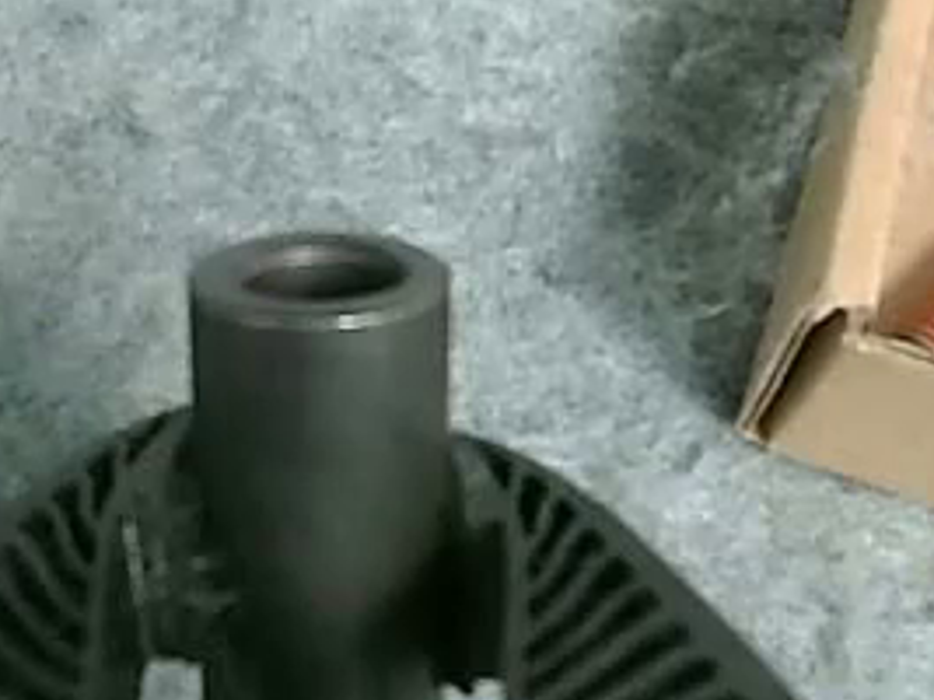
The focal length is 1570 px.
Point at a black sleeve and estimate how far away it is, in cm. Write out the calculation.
Pixel: (316, 446)
Edges: (198, 506), (457, 497)
Span in the image = √((457 − 198)² + (506 − 497)²) = 259 px
Physical span ≈ 1.9 cm
Depth = focal length × physical span ÷ span in the image = 1570 × 1.9 ÷ 259 = 11.5 cm
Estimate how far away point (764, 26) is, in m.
0.21
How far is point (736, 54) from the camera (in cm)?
20.9
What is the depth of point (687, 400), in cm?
18.4
